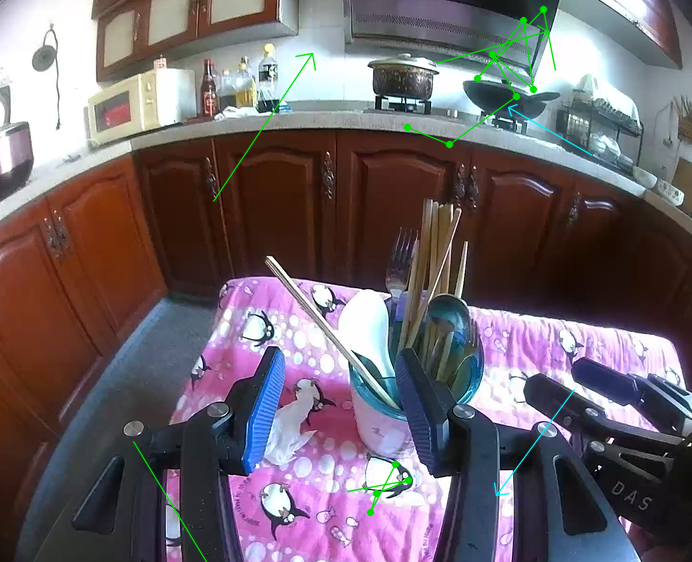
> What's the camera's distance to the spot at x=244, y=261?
41.7 inches
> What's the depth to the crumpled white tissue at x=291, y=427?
10.8 inches
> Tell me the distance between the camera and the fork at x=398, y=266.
10.7 inches
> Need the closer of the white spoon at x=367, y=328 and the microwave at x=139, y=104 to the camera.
the white spoon
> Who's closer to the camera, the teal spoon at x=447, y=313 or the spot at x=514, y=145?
the teal spoon at x=447, y=313
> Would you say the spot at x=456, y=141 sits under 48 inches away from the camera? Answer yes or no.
yes
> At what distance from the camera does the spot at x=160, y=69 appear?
31.8 inches
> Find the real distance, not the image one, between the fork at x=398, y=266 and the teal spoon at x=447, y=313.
2.5 inches
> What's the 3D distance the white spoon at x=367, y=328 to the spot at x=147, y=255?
45.8 inches
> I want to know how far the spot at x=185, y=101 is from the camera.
41.2 inches
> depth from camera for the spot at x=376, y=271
40.4 inches
